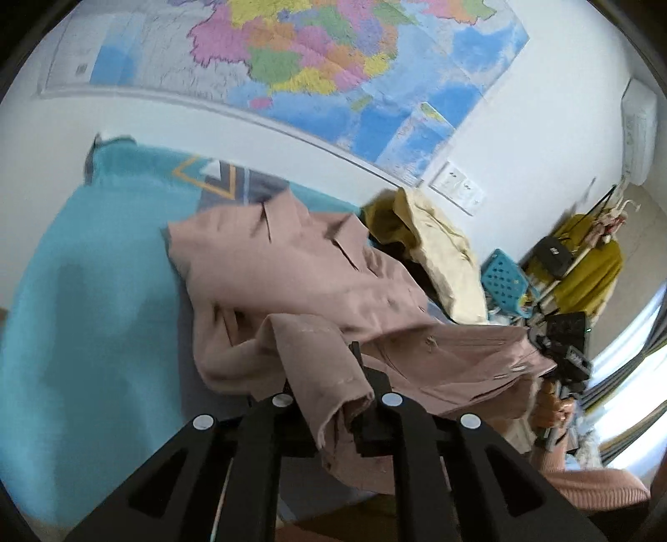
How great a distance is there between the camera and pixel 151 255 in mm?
261

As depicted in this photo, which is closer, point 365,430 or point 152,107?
point 365,430

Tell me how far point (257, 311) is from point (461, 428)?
19.6 cm

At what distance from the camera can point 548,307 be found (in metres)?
1.082

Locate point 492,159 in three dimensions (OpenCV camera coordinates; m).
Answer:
(0.485, -0.383, 0.603)

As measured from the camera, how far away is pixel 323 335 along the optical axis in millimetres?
98

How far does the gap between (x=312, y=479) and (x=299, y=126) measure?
0.553 m

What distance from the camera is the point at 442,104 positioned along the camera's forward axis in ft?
1.475

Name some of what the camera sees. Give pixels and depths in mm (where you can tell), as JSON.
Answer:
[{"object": "large dusty-pink jacket", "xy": [300, 275]}, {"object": "map", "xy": [334, 63]}, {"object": "teal bed cover", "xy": [96, 300]}, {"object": "teal basket", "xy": [505, 284], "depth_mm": 986}]

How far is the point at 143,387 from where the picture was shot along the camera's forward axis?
0.172m

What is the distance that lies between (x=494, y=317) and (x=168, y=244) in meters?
1.228

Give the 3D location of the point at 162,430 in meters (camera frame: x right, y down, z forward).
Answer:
(-0.143, 0.121, 0.159)

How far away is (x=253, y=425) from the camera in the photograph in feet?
0.213

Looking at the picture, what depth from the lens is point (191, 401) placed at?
192mm

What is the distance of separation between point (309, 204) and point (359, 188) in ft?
0.466

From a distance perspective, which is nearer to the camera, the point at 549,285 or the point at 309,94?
the point at 309,94

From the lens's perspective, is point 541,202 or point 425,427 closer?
point 425,427

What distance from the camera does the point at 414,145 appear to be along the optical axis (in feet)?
1.723
